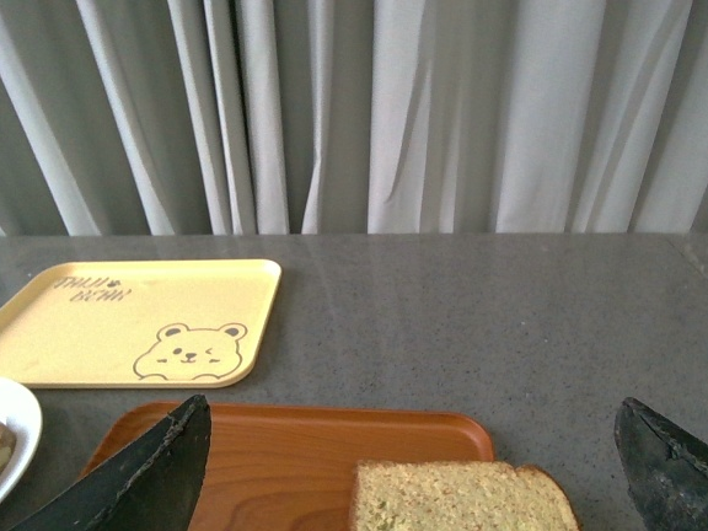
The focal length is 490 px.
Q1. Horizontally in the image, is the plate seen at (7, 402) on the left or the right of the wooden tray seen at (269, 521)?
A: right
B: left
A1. B

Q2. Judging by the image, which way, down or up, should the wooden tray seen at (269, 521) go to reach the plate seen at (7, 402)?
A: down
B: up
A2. B

